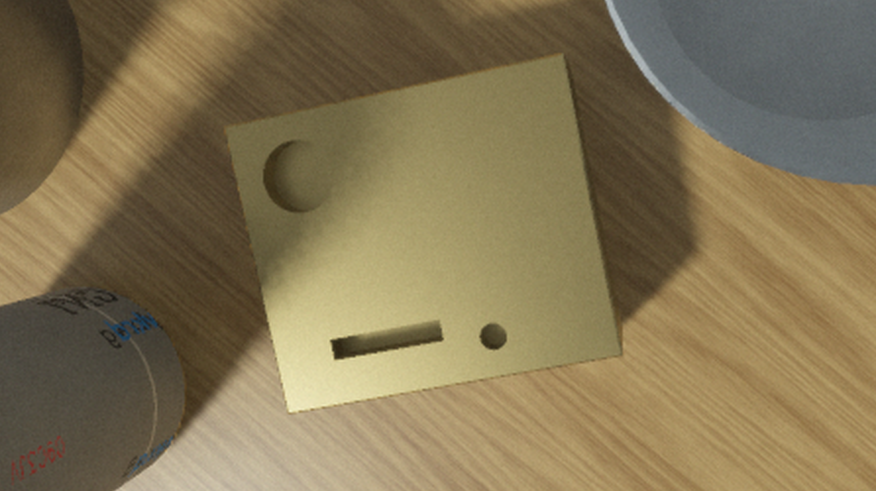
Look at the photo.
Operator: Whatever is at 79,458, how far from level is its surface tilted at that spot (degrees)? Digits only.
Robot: 90
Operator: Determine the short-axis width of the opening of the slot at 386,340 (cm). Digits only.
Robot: 0.5
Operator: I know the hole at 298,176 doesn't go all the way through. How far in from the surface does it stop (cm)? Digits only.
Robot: 0.6
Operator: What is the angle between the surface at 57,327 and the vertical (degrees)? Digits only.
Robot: 0
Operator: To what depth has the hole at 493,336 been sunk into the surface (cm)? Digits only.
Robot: 0.5
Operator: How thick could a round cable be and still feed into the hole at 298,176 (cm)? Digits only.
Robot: 1.6
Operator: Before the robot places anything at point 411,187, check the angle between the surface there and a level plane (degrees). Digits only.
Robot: 0
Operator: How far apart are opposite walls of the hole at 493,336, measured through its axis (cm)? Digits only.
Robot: 0.6
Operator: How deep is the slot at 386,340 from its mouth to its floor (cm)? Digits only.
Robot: 0.7
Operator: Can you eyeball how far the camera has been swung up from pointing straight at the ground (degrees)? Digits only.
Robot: 14
